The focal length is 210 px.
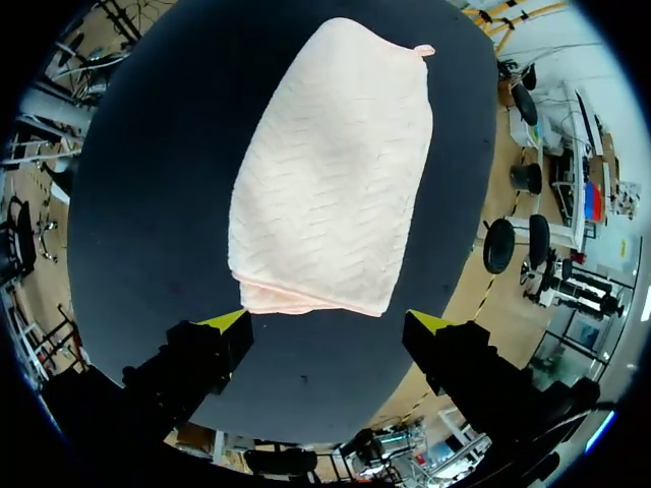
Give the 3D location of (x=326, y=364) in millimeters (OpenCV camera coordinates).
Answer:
(-7, 188, 289)

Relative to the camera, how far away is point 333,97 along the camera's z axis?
196 mm

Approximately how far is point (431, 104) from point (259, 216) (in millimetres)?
290

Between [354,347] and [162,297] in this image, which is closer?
[162,297]

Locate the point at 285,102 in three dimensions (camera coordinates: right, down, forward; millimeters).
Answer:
(-49, -149, 192)

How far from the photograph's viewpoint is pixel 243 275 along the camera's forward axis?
19.0cm

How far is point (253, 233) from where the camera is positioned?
0.647ft

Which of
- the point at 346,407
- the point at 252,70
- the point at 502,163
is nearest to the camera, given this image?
the point at 252,70

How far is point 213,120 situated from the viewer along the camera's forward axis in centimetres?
19.6

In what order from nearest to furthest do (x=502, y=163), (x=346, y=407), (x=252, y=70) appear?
(x=252, y=70) < (x=346, y=407) < (x=502, y=163)

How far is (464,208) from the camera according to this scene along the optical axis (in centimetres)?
29.1

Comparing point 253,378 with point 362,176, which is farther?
point 253,378

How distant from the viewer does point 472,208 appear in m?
0.29

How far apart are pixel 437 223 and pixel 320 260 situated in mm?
182

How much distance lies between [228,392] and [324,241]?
1.017 feet

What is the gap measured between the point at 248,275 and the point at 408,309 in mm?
235

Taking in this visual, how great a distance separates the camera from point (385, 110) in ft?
0.69

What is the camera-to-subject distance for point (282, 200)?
0.20 meters

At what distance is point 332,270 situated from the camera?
228mm

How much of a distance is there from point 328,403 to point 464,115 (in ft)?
1.84

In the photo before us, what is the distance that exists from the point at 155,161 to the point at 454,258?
451 mm

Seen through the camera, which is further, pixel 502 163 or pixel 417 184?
pixel 502 163

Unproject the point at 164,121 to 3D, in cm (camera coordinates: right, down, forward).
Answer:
(-21.1, -15.2, 17.8)
